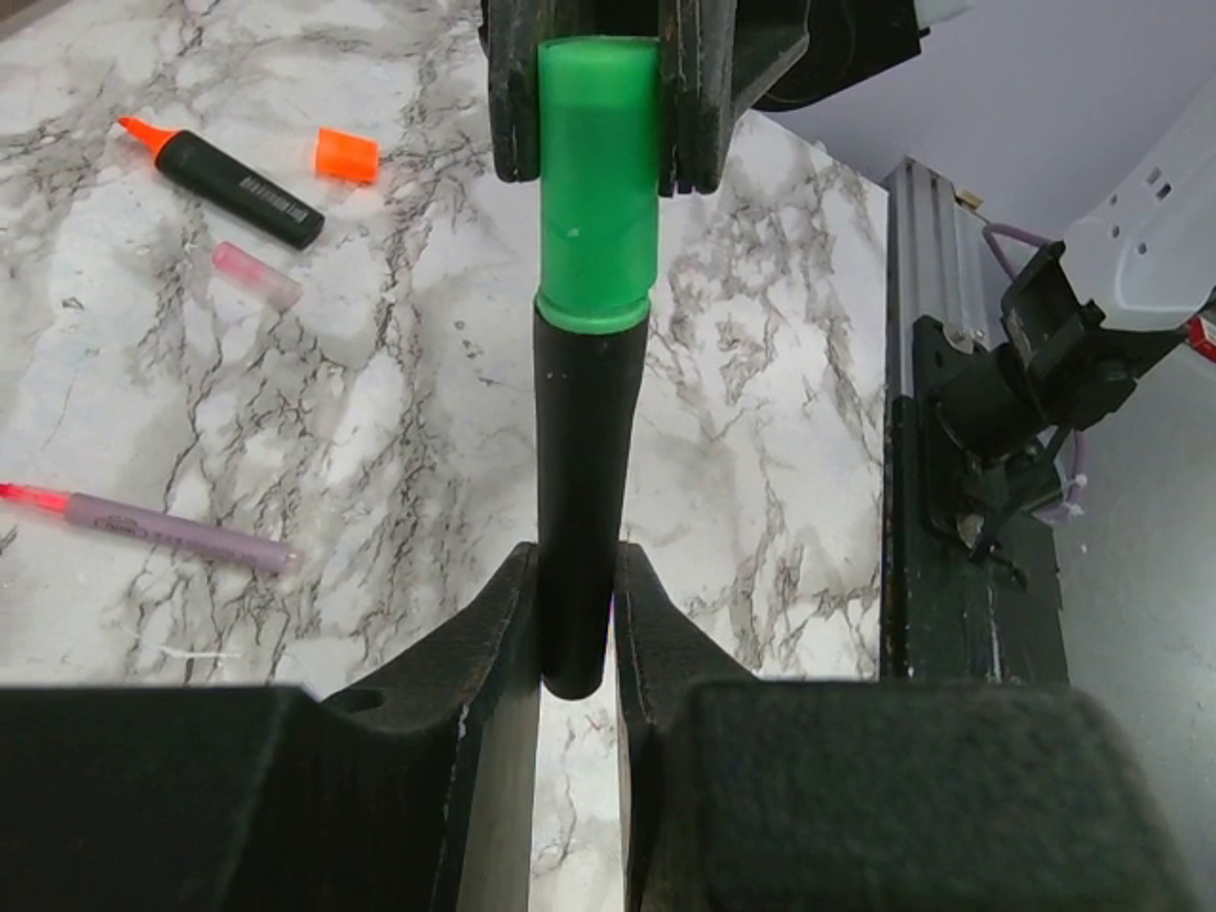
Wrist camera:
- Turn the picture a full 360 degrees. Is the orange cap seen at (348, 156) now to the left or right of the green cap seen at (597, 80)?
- left
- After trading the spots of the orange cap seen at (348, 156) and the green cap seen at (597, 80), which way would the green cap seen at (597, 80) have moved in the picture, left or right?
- left
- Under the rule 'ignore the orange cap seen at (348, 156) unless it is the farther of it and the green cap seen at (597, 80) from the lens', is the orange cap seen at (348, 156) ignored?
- no
